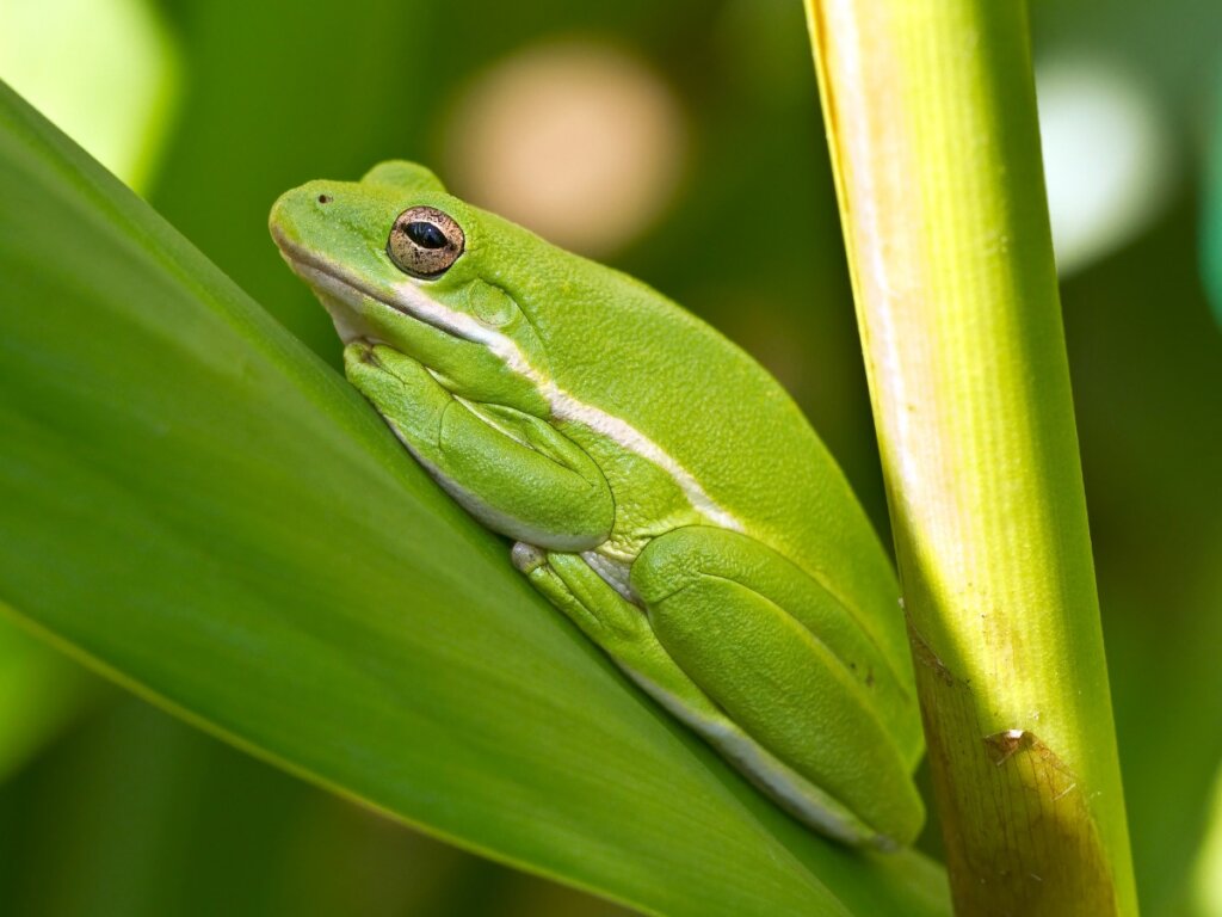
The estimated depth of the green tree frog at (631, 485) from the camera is 4.0 in.
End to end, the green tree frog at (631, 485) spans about 1.9 in.
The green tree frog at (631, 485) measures 0.7 in across.
